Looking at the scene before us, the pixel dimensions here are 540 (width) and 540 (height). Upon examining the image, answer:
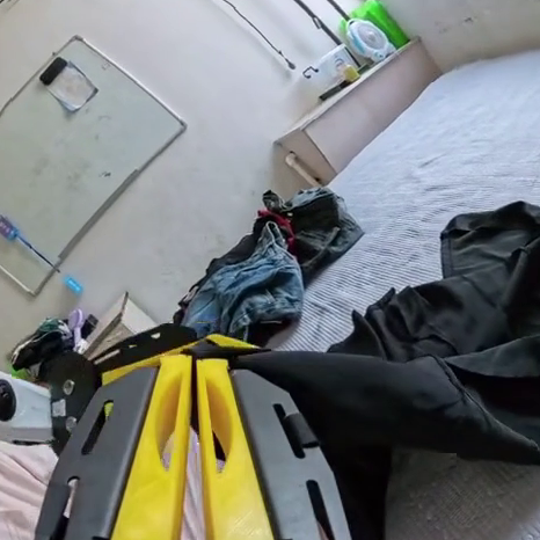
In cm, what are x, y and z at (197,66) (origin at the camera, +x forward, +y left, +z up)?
(195.9, 39.6, 137.3)

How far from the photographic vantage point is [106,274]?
6.051 feet

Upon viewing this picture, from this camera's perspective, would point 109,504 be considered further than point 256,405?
No

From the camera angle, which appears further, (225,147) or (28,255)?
(225,147)

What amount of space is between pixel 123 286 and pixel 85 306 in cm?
27.9

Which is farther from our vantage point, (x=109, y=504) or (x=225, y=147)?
(x=225, y=147)

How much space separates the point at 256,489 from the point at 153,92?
7.433 feet

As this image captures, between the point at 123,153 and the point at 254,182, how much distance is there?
0.864m

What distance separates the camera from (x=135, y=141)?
1845 millimetres

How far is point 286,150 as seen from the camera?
228.4cm

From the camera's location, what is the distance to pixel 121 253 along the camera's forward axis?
6.153 ft

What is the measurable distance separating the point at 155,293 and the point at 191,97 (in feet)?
4.279

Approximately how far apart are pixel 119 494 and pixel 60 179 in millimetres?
2095

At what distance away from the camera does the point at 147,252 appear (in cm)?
194.7

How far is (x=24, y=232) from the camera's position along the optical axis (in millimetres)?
1592

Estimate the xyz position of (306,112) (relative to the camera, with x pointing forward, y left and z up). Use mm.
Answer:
(2305, -300, 1145)

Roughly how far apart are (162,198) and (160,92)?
0.703 meters

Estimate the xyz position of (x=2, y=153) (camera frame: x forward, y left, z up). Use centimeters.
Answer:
(147.6, 150.6, 81.5)

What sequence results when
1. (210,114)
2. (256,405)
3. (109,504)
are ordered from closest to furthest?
(109,504) < (256,405) < (210,114)

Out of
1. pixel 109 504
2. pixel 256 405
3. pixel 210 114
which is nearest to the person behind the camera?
pixel 109 504

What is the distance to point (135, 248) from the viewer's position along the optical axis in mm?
1910

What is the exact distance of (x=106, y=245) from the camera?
6.004ft

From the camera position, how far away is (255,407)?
8.6 cm
